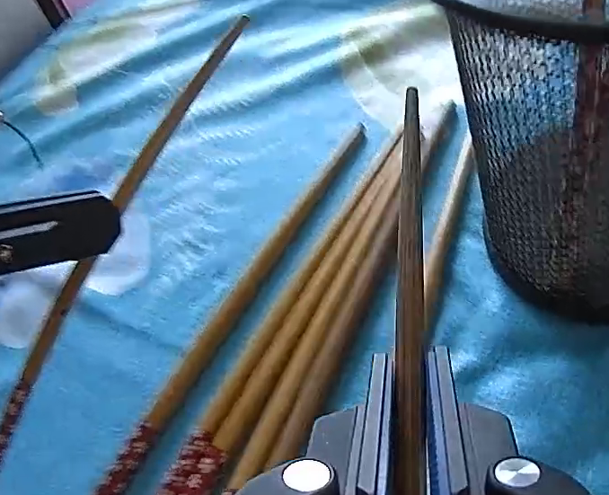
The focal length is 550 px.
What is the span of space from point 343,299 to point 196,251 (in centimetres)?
7.4

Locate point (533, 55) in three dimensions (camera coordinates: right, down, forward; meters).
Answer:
(0.041, -0.036, 0.090)

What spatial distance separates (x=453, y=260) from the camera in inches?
6.81

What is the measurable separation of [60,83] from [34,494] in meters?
0.33

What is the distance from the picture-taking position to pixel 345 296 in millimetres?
176

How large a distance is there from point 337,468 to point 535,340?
8.4 cm

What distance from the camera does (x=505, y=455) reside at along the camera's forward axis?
0.275 feet

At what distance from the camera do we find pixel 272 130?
25.3cm

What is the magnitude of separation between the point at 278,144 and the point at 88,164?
0.413 feet

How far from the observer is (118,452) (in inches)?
6.83

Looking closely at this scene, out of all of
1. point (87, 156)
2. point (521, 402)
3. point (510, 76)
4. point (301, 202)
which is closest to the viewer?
point (510, 76)

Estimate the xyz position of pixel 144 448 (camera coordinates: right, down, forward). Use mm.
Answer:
(-54, 65, 167)

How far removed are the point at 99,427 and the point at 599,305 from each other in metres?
0.17

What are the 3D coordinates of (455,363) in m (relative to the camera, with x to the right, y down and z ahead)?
(0.042, 0.033, 0.151)

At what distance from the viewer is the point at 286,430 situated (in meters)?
0.15

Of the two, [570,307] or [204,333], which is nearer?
[570,307]

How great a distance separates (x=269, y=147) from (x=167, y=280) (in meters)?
0.07

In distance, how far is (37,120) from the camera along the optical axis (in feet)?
1.23

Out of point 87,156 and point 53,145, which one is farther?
point 53,145

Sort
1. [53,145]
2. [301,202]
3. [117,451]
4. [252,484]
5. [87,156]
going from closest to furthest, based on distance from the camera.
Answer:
[252,484] < [117,451] < [301,202] < [87,156] < [53,145]

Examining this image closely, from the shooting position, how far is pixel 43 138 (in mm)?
349

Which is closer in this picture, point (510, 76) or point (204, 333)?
point (510, 76)

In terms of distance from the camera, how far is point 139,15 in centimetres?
43.2
